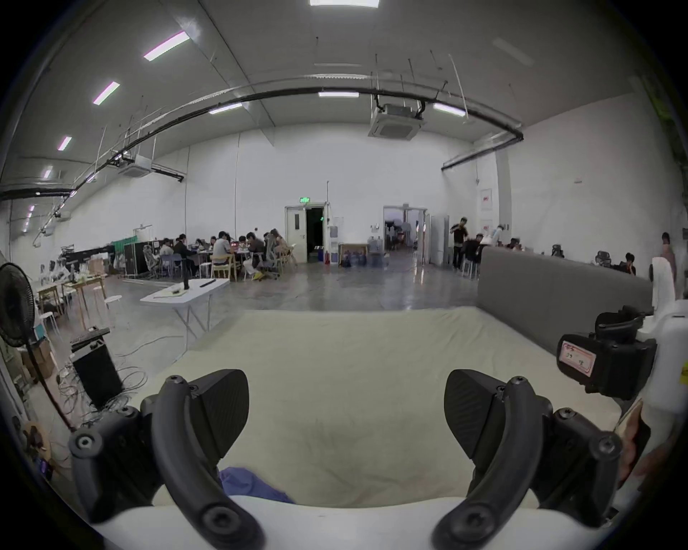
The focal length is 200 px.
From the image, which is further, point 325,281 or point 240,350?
point 325,281

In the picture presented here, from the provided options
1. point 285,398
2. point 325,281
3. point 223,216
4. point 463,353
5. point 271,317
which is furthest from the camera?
point 223,216

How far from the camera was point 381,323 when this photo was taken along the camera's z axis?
4.274 ft

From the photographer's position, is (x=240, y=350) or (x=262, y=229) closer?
(x=240, y=350)

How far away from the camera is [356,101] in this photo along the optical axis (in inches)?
192.08

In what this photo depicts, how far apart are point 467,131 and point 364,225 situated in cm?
573.4

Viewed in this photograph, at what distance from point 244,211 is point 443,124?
811.1 centimetres

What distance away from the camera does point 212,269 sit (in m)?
4.314

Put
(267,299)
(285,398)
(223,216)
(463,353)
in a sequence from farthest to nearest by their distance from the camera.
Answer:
(223,216) > (267,299) > (463,353) > (285,398)

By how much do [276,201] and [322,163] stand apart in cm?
216.9

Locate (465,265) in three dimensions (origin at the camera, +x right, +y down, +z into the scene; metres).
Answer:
(3.939, -0.335, 5.911)

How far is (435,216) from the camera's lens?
678.4 centimetres

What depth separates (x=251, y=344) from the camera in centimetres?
100.2

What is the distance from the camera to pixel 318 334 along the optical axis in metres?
1.168

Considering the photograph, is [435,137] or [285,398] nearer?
[285,398]

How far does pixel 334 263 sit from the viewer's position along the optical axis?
7262 millimetres

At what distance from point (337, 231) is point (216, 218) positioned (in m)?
4.806

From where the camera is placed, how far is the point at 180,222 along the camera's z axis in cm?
660.6

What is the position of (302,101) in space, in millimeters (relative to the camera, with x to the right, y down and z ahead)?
(-1300, -5442, 4740)

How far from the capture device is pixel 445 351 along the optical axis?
93.6 cm

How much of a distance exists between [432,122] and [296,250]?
7014 millimetres

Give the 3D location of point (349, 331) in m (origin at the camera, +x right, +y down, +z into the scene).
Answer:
(0.029, 0.338, 1.199)

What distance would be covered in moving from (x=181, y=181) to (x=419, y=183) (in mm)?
9805
